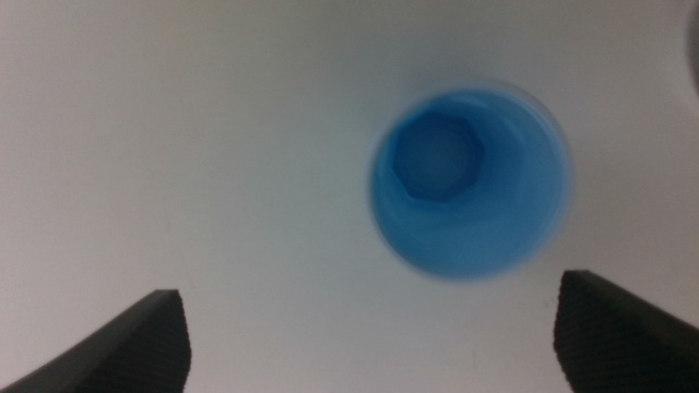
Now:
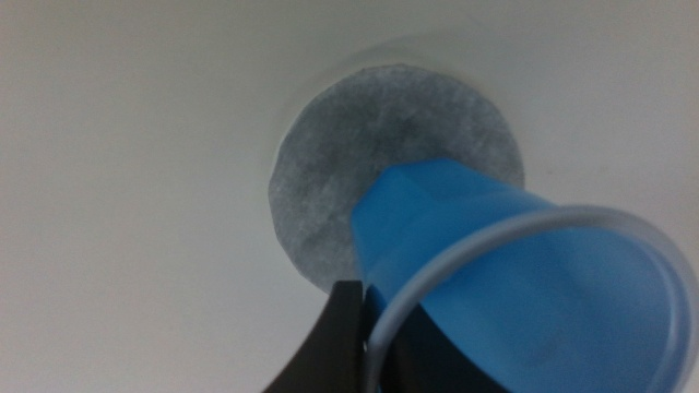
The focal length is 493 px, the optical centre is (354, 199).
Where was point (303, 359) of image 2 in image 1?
on the gripper
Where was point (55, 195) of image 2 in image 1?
[543, 21]
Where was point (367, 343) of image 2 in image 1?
on the gripper
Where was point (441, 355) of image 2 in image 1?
on the gripper
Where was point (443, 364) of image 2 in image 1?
on the gripper
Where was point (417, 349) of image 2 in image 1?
on the gripper
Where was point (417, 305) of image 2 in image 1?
on the gripper
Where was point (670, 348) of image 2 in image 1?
out of view
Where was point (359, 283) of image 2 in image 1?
on the gripper
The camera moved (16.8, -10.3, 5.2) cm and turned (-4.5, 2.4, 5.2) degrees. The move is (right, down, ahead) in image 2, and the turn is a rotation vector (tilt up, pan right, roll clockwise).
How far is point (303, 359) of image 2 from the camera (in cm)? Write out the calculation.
In image 1: it moves with the camera, so can't triangulate
Estimated depth ~ 8.1 cm
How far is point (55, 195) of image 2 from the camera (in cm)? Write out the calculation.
In image 1: (543, 21)
Lens distortion: small
Corrected for the turn = (543, 21) rotated by (4.5, -2.4, -5.2) degrees = (507, -37)
Disparity in x = 507 - 55 = 452 px
Pixels from centre = 507 - 354 = 153 px
Depth = (focal length * move right - pixels from centre * move ahead) / disparity = (493 * 16.8 - 153 * 5.2) / 452 = (8282.4 - 795.6) / 452 = 7486.8 / 452 = 16.6 cm
